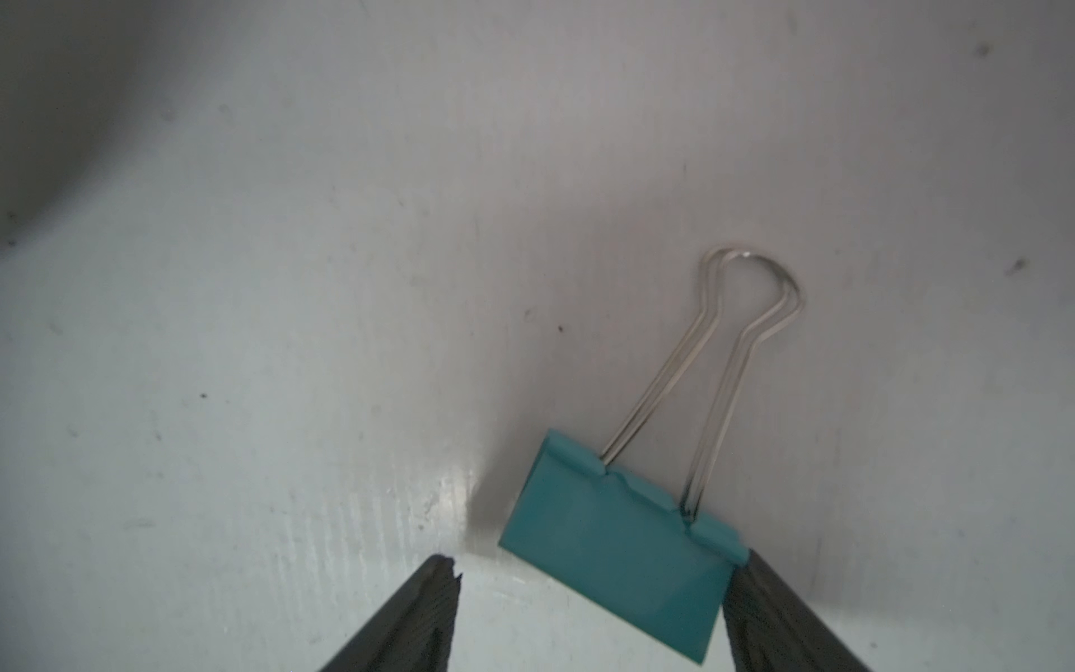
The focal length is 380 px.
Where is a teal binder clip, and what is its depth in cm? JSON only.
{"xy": [632, 547], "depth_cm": 8.6}
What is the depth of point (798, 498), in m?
0.088
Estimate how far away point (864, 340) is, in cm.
8.1
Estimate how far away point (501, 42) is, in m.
0.078
